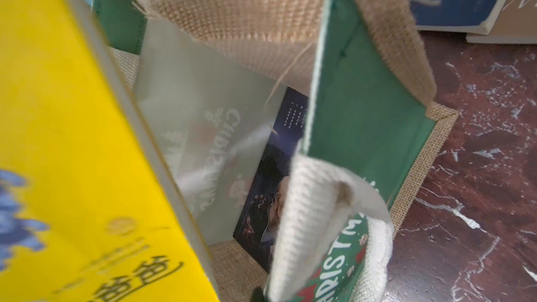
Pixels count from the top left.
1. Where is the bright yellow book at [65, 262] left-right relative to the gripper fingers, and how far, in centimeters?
6.3 left
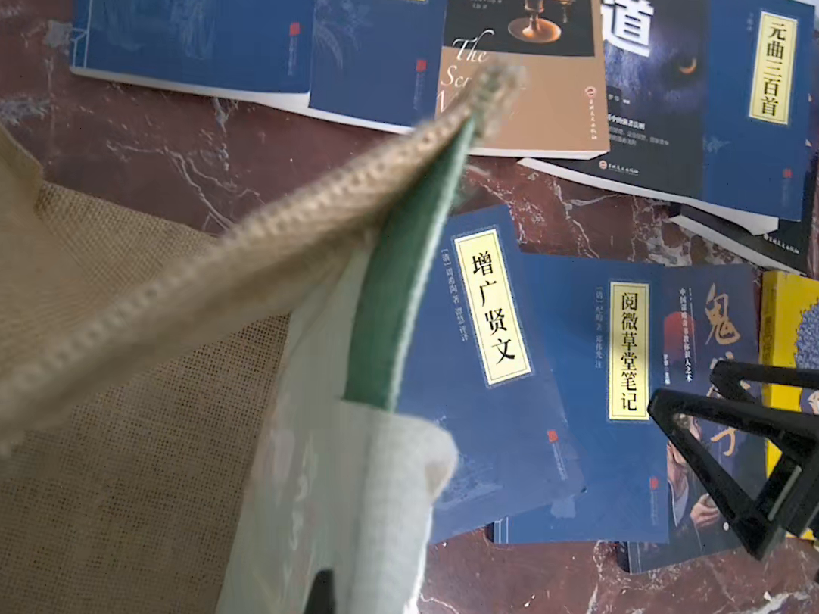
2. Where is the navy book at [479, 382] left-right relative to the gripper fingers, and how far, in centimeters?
8.6 right
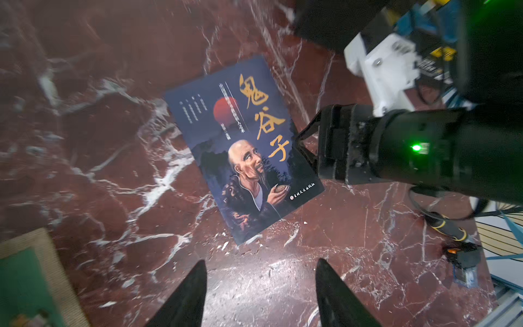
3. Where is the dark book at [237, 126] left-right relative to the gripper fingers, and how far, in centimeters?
3.3 left
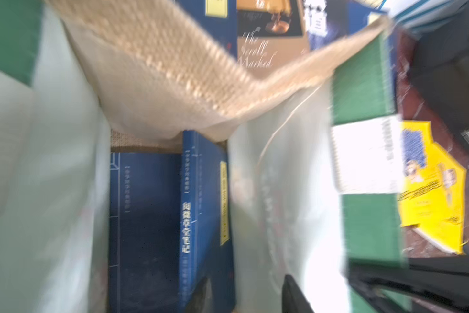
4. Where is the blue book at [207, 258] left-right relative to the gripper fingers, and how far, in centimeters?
3.4 left
